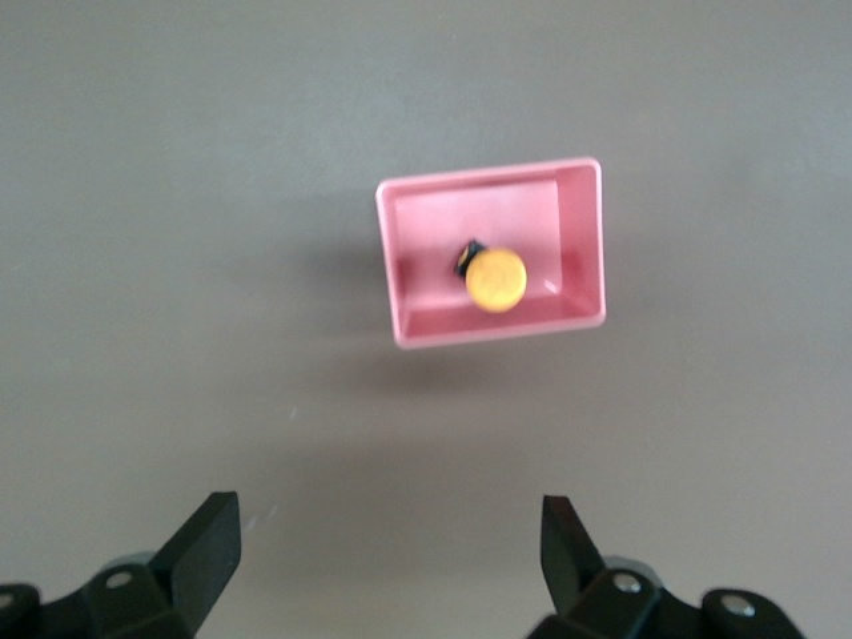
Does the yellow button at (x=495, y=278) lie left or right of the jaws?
Hmm, right.
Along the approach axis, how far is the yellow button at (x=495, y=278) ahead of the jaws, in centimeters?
Still 17.4 cm.
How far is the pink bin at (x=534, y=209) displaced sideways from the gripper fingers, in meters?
I'd say 0.095 m to the right.
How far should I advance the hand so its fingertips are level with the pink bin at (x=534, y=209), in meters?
Around 0.250 m forward.
